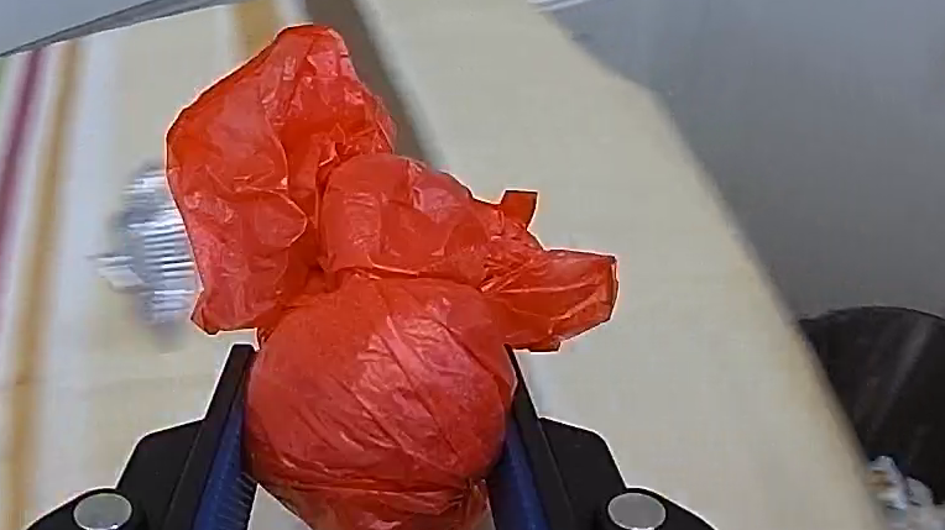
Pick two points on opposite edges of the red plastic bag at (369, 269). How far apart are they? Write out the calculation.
Real size ≈ 4.6 cm
Edges: (246, 421), (447, 175)
Size in pixels = √((447 − 246)² + (421 − 175)²) = 318 px
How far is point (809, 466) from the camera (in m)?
0.17
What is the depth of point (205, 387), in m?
0.21
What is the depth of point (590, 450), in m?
0.09
